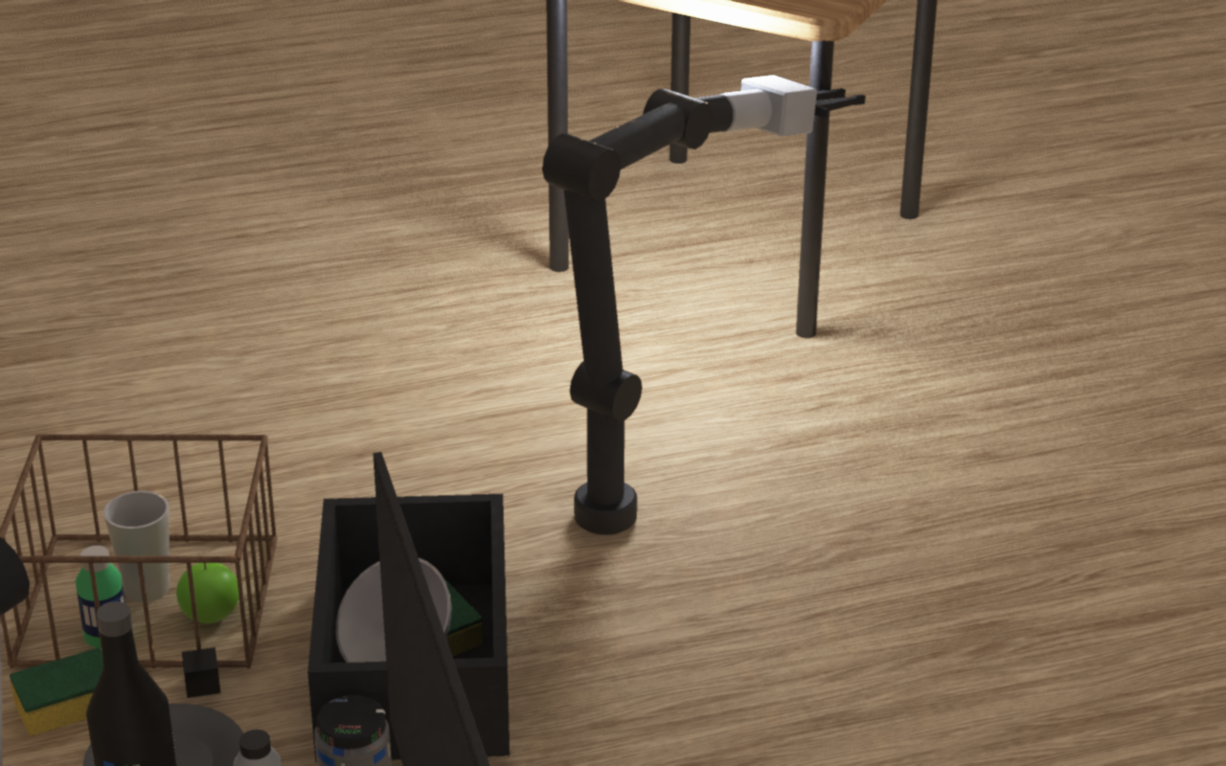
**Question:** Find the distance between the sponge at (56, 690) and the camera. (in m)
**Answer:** 2.36 m

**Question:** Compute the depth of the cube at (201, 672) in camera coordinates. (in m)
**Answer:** 2.39 m

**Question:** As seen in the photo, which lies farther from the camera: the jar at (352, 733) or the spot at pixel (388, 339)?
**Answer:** the spot at pixel (388, 339)

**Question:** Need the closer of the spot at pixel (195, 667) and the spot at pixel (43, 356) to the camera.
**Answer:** the spot at pixel (195, 667)

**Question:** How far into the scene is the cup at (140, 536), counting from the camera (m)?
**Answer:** 2.49 m

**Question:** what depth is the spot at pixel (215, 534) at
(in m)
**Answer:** 2.64 m

